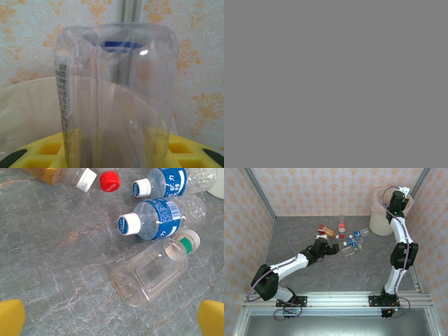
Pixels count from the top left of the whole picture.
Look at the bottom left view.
Operator: Checking: how far is point 41,288 from my camera right now? Roughly is fine.
Robot: 8 in
Operator: Would you say the green-capped bottle located at 152,269 is behind point 218,177, depth-wise, from the camera's view? (Y/N)
Robot: N
Operator: Between point 159,245 and point 182,279, which is at greater depth?
Robot: point 182,279
Operator: Give me the range from the camera to point 5,291. Roughly is fine.
Robot: 8 in
